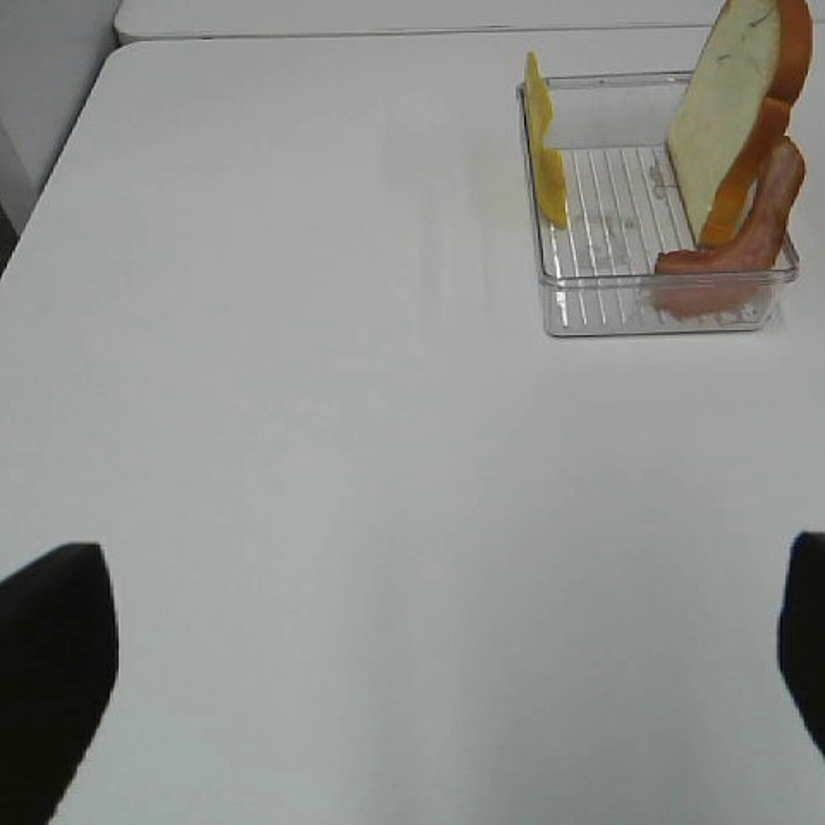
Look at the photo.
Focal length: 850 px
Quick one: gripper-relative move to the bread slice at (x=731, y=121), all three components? Right: 16.6 cm, up: 3.5 cm, forward: 39.7 cm.
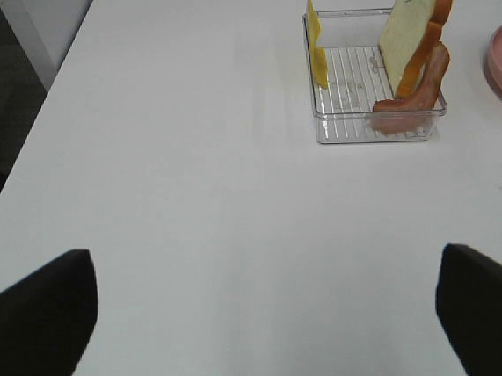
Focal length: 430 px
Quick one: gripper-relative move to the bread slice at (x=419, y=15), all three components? Right: 16.8 cm, up: 5.5 cm, forward: 38.6 cm.
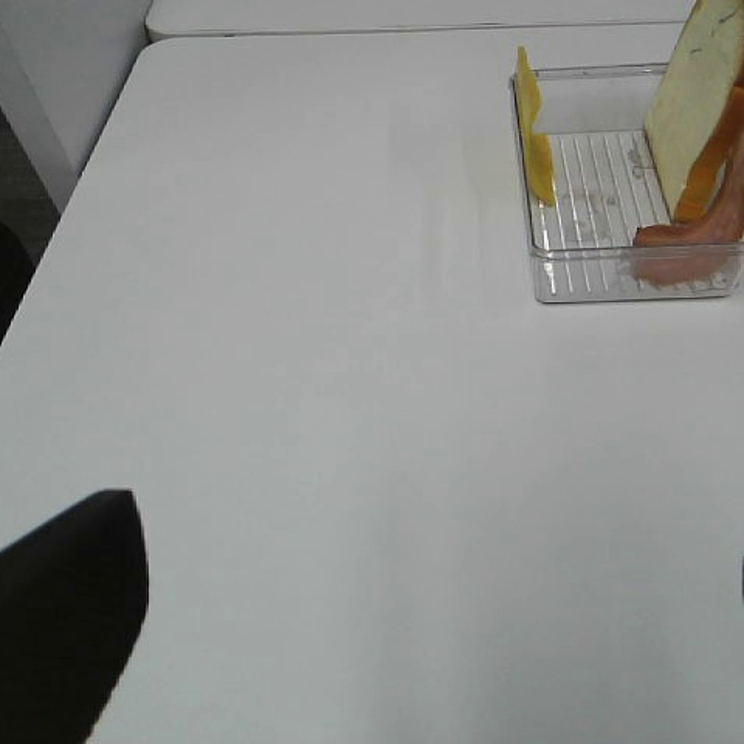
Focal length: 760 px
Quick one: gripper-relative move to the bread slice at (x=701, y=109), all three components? Right: 16.6 cm, up: 3.5 cm, forward: 39.8 cm.
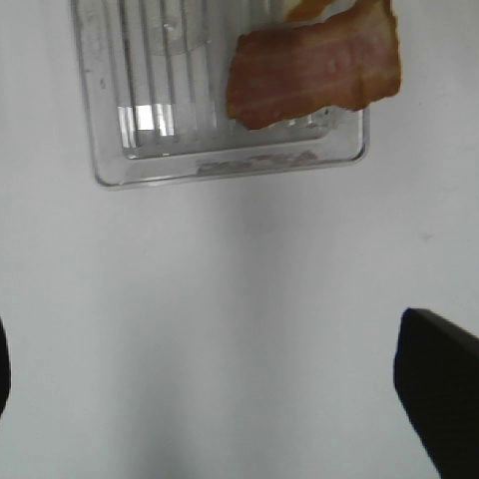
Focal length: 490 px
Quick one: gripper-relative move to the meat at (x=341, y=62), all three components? Right: 7.4 cm, up: 5.7 cm, forward: 16.1 cm.
